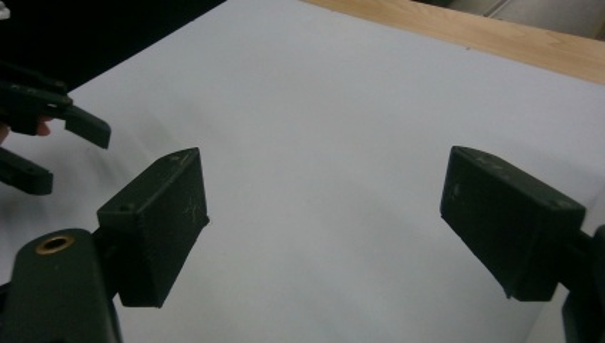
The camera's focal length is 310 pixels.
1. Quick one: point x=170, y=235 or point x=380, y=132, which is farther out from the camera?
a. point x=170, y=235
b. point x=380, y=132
b.
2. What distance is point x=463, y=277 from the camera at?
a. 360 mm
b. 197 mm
b.
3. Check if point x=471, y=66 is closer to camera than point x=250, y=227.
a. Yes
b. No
b.
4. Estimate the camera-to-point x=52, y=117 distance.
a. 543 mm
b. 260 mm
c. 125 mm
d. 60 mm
b.
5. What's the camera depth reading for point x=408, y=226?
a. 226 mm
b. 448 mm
a.
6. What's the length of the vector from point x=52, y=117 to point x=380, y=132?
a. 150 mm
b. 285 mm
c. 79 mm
b.
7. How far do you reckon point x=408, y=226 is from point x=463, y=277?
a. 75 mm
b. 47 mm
b.
